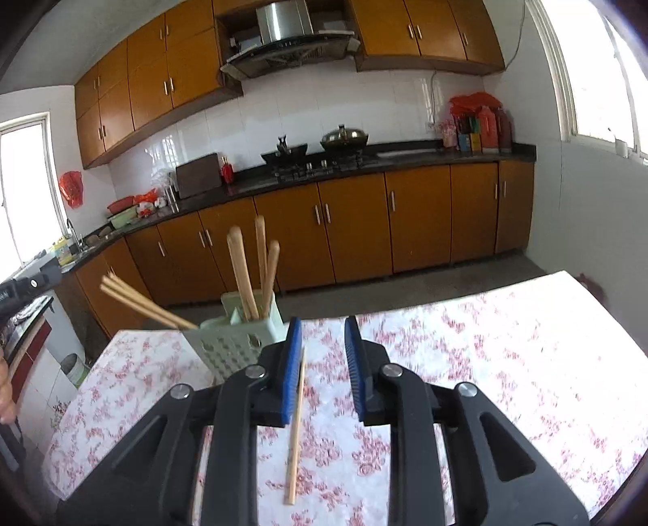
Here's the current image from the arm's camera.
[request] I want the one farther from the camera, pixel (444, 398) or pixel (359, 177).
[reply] pixel (359, 177)
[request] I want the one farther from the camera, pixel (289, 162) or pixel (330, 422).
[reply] pixel (289, 162)
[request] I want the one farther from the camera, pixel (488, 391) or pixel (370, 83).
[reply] pixel (370, 83)
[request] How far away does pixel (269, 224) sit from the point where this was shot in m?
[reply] 1.42 meters
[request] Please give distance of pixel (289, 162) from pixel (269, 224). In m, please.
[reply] 0.42 meters
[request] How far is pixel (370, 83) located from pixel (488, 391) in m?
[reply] 1.95 meters
